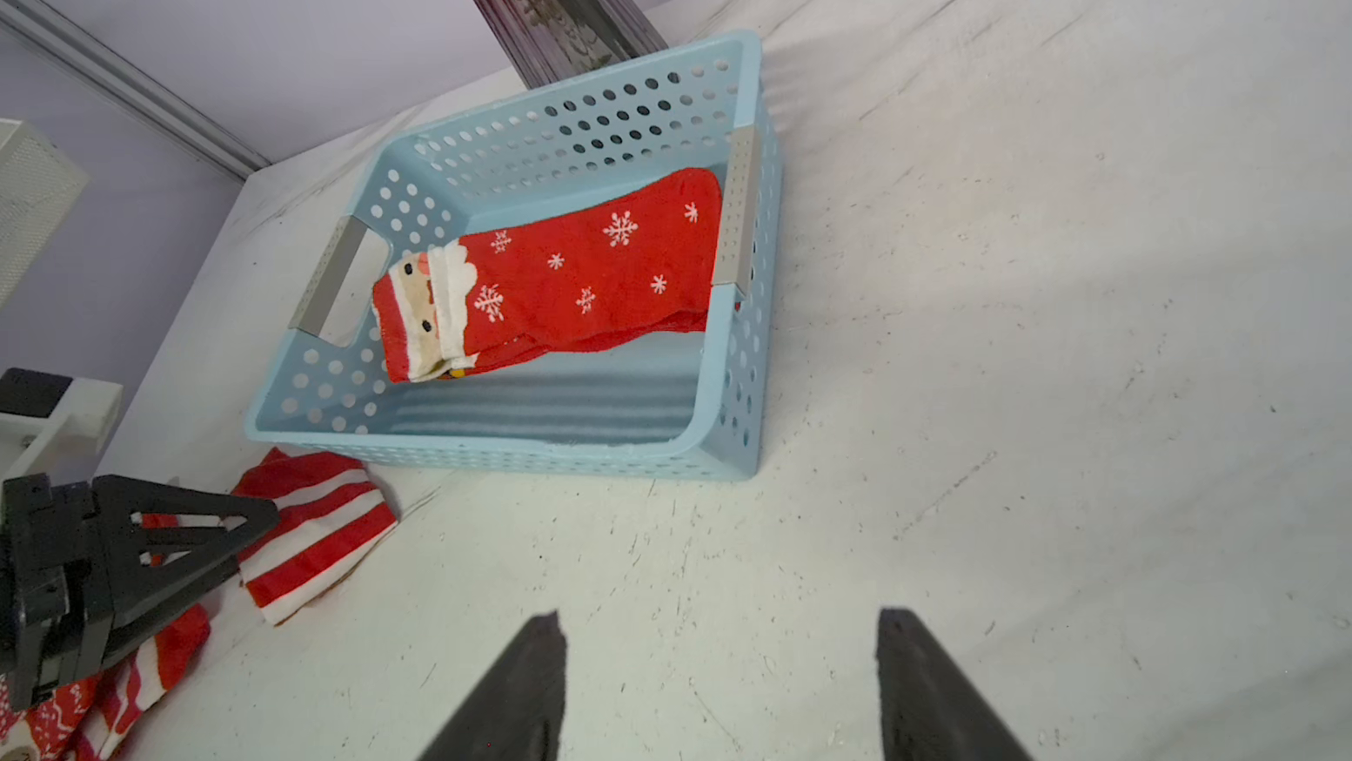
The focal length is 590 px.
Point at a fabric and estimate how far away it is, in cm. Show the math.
Position in the image: (599, 276)
Opposite edges: (542, 221), (568, 351)
Span in the image = sqrt((568 - 542)^2 + (351 - 221)^2) = 133 px
Physical span: about 8.3 cm
Distance from the camera = focal length * physical span / span in the image = 590 * 8.3 / 133 = 36.8 cm
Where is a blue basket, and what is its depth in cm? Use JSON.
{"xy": [657, 407], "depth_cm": 32.2}
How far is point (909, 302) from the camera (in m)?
0.293
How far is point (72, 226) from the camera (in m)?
0.592
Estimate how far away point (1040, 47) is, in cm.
33.0
